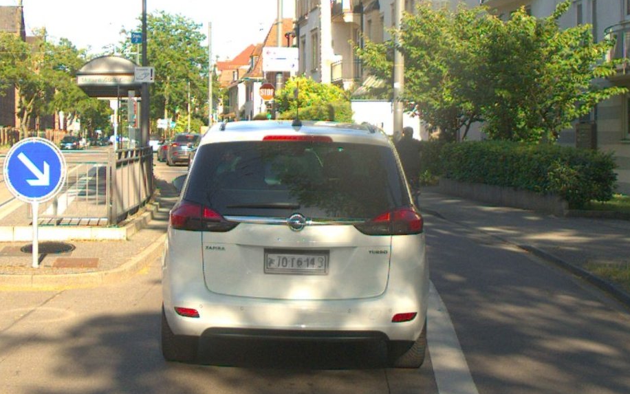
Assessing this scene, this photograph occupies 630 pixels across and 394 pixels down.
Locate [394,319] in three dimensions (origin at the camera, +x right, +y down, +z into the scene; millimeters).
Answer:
(487, 721, 6975)

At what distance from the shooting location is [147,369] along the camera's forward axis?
7.34 m

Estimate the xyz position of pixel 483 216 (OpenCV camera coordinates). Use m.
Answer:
(3.17, 0.35, 21.24)

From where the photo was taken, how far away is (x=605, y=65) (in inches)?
1037

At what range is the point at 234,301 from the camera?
6.92 meters

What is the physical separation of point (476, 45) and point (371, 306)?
21572mm

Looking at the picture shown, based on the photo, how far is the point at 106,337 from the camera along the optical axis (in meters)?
8.45

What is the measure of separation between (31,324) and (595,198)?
46.4 ft

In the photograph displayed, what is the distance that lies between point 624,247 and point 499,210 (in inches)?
294

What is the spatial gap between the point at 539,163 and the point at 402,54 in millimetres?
10627

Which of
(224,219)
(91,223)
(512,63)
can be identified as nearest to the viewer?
(224,219)

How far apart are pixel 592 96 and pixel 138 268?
55.5 feet

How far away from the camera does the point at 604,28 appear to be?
28894mm

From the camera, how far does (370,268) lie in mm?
6955

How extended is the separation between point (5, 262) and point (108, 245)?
6.60 feet

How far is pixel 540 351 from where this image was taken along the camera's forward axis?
27.8 ft

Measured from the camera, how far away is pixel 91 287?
11281mm

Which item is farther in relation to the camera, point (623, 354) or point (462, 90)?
point (462, 90)

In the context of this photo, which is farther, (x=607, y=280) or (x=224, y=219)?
(x=607, y=280)

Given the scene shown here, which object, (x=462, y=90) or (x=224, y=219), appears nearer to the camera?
(x=224, y=219)

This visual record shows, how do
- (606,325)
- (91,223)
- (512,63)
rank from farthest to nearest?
(512,63), (91,223), (606,325)

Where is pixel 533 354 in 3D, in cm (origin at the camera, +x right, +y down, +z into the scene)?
(160, 110, 835)

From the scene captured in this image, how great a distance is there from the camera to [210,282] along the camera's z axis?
22.8 feet
